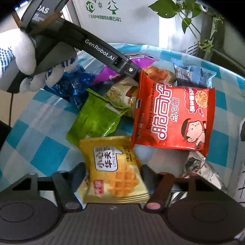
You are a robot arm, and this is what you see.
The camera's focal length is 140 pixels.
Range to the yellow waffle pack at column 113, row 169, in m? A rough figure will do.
0.12
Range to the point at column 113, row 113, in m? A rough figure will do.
0.17
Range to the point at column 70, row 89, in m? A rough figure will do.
0.20
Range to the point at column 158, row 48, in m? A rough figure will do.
0.34
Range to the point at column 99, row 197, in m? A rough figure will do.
0.11
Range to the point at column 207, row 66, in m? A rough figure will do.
0.30
